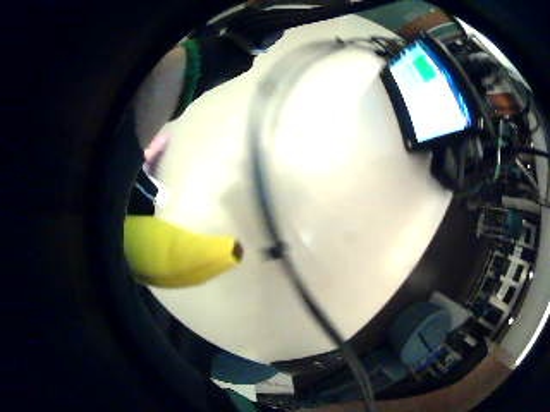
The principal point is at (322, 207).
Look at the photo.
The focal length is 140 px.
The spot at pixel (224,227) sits one hundred fifteen millimetres from the camera.
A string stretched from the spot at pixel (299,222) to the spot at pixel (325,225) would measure twenty-six millimetres.
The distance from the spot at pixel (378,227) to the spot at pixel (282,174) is one hundred seventeen millimetres.
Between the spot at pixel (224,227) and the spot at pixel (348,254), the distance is one hundred thirty-one millimetres.
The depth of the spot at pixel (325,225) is one hundred thirty-nine millimetres.
